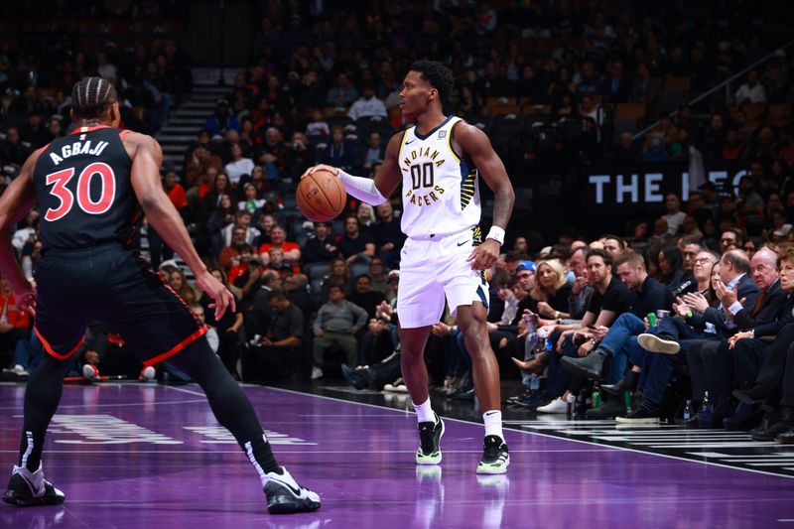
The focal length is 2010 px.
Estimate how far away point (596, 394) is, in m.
15.026
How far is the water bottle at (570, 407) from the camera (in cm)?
1523.4
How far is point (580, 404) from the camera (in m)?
15.247
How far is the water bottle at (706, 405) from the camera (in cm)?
1356.9
